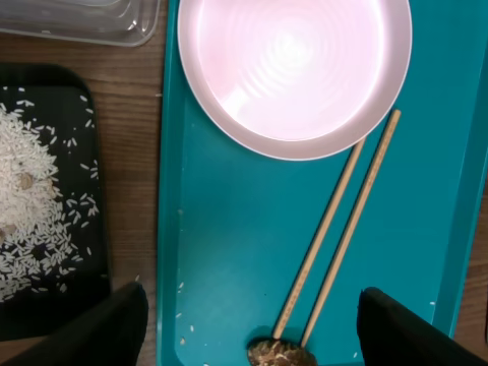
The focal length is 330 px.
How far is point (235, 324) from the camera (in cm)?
30.3
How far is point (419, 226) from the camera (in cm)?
32.6
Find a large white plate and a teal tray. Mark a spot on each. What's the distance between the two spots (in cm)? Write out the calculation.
Large white plate: at (295, 62), depth ≈ 26.9 cm
Teal tray: at (243, 199), depth ≈ 28.4 cm
Offset across the image ≈ 12.0 cm
Depth offset = 28.4 − 26.9 = 1.5 cm
Total distance = √(offset across the image² + depth offset²) = √(12.0² + 1.5²) = 12.1 cm
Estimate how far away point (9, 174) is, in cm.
24.1
